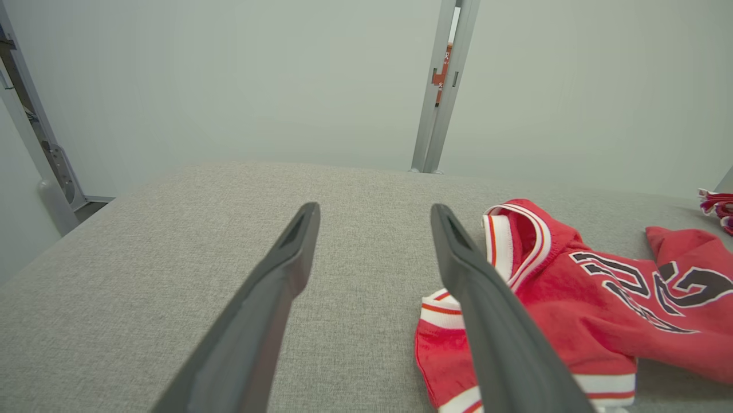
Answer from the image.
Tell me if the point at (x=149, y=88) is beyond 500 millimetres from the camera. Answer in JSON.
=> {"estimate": true}
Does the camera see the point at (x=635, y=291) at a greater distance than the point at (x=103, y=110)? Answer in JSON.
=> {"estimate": false}
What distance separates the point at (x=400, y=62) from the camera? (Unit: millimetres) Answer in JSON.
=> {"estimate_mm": 643}
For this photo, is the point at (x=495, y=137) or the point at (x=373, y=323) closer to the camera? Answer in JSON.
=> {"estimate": "point at (x=373, y=323)"}
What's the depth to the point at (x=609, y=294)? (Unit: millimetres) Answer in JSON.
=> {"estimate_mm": 179}
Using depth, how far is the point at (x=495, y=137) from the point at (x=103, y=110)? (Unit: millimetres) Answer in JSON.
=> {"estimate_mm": 1004}
